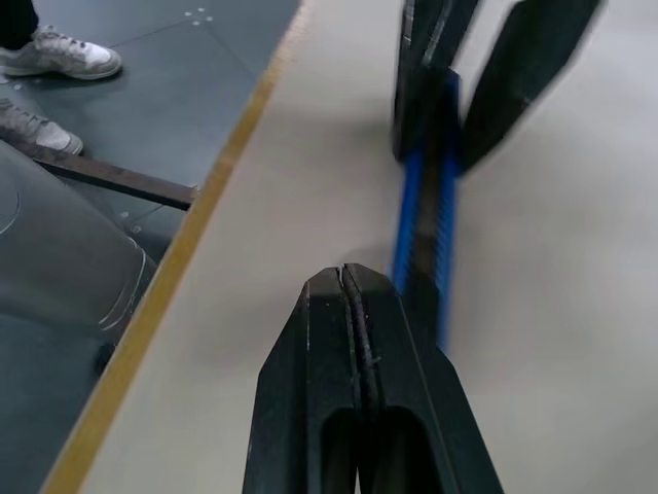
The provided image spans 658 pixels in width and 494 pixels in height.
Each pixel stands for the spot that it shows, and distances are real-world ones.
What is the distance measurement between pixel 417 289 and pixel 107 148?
3.435 feet

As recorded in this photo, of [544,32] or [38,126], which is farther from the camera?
[38,126]

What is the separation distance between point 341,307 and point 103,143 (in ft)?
3.52

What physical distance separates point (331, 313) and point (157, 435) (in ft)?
0.20

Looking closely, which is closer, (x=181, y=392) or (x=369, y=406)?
(x=369, y=406)

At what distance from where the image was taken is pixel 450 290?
0.366ft

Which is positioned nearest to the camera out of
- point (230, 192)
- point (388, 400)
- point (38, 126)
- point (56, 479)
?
point (388, 400)

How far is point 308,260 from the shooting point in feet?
0.38

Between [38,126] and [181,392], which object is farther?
[38,126]

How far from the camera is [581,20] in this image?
3.69 inches

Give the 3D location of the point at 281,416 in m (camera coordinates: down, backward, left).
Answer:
(0.024, -0.057, 0.006)

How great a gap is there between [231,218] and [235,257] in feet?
0.04

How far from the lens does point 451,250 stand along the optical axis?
0.11m

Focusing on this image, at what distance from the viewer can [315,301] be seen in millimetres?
73

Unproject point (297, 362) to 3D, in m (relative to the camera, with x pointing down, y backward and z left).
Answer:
(0.018, -0.062, 0.004)

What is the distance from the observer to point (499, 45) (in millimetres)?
101

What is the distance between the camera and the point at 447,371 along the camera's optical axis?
0.207 ft

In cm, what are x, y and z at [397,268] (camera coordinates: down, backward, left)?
(0.5, -10.4, -1.9)

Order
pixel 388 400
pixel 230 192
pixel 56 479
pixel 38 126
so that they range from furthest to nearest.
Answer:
pixel 38 126 > pixel 230 192 > pixel 56 479 > pixel 388 400

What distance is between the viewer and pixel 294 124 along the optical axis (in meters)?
0.14

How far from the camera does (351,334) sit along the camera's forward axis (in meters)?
0.07

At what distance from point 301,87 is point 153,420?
0.379ft
